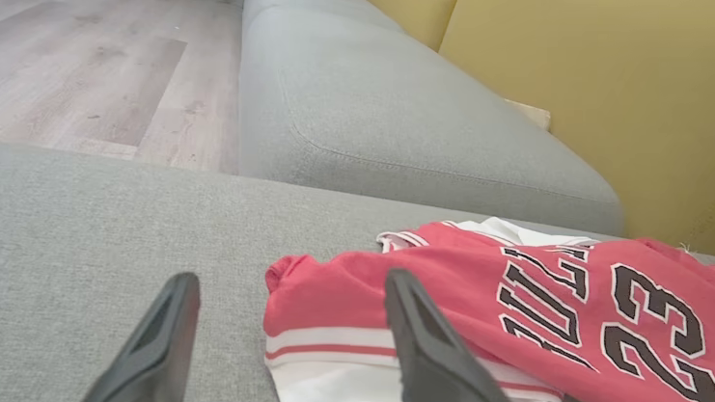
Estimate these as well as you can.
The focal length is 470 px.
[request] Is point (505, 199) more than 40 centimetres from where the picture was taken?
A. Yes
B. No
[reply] A. Yes
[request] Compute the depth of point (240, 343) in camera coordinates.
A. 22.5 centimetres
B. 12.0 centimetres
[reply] A. 22.5 centimetres
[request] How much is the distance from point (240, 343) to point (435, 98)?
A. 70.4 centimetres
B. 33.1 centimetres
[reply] A. 70.4 centimetres
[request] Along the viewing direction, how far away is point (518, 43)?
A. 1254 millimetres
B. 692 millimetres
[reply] A. 1254 millimetres
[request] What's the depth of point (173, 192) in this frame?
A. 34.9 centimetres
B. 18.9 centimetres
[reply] A. 34.9 centimetres
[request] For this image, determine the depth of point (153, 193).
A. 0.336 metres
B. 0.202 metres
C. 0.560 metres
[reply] A. 0.336 metres
